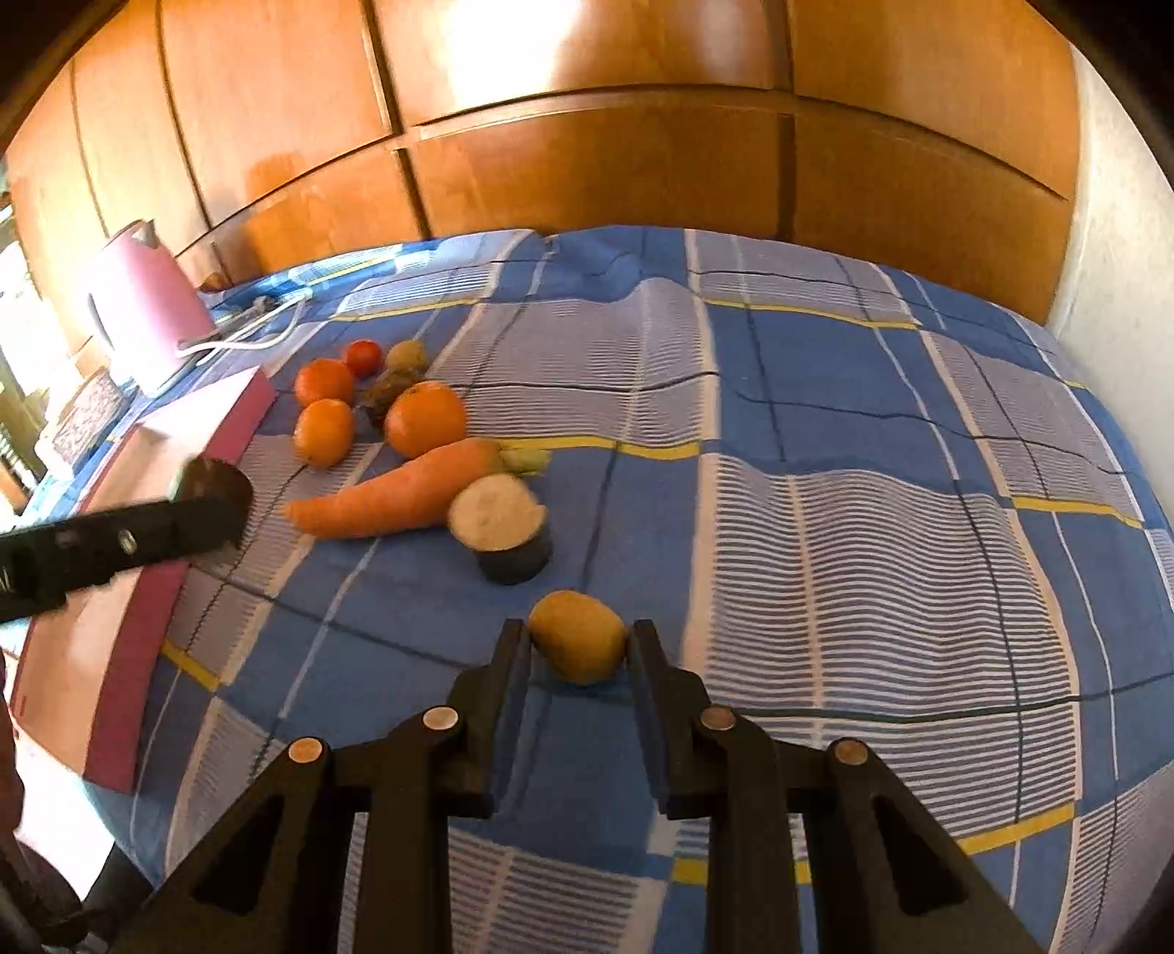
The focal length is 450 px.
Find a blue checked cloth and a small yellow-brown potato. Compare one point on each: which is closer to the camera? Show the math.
Blue checked cloth: at (881, 514), depth ≈ 15.5 cm
Small yellow-brown potato: at (578, 635), depth ≈ 11.7 cm
Depths: 11.7 < 15.5
Closer to the camera: small yellow-brown potato
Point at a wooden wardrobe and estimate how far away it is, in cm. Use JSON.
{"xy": [588, 147], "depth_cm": 33.0}
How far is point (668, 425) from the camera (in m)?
0.196
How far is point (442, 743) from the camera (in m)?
0.070
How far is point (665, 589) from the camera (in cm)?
14.6
